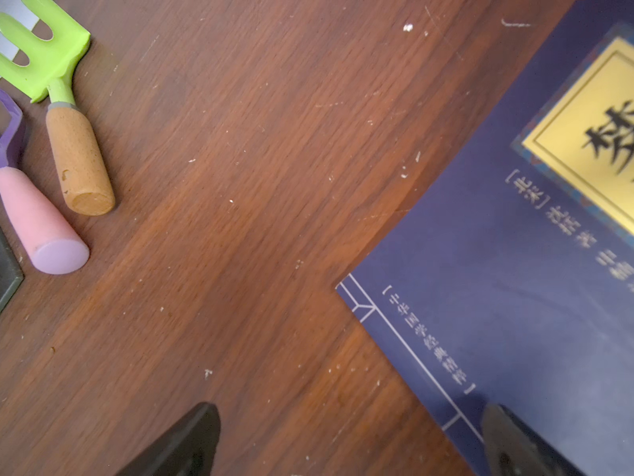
Is the dark blue book at (542, 294) leftward or rightward of the gripper?
=> right
In its own camera frame, must the tool tip rise or drop to point straight at the dark blue book at (542, 294)?
=> up
